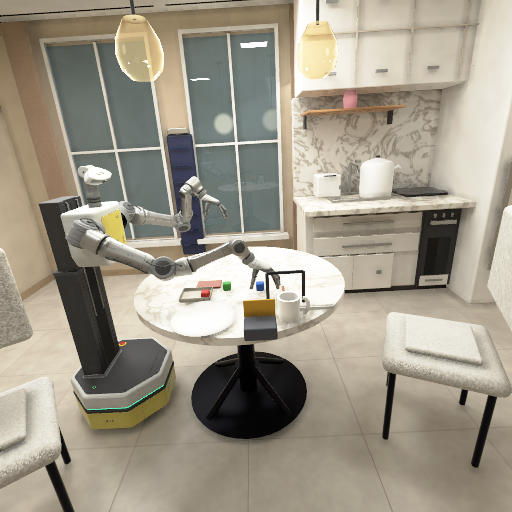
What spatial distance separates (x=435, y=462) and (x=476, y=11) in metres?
3.179

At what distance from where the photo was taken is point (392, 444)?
154.9cm

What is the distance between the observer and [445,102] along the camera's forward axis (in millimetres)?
2910

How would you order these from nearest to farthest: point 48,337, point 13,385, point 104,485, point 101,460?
point 104,485 < point 101,460 < point 13,385 < point 48,337

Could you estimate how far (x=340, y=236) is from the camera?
2.862m

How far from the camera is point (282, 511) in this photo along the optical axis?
1296mm

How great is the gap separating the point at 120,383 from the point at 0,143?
3058mm

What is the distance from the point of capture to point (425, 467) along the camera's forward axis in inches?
56.40

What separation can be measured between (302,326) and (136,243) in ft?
9.514

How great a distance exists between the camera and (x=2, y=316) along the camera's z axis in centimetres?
123.6

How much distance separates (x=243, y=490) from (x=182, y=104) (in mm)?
3307

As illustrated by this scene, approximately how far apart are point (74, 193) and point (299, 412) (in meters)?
3.350

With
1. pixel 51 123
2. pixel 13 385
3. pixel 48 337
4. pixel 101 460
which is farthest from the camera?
pixel 51 123

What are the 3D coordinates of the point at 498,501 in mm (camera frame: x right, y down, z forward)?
(1010, 1023, 1285)

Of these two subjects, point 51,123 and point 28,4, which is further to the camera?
point 51,123

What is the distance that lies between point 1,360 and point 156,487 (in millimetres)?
1807

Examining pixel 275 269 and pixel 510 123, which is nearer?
pixel 275 269

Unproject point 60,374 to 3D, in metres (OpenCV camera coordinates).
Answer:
(-1.388, 0.841, 2.189)

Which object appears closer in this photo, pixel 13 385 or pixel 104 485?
pixel 104 485

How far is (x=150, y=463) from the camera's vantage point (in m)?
1.528

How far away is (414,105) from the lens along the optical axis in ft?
9.818

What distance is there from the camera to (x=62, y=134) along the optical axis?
332.6cm

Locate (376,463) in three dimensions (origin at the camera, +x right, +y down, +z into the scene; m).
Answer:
(0.572, 0.985, 1.463)
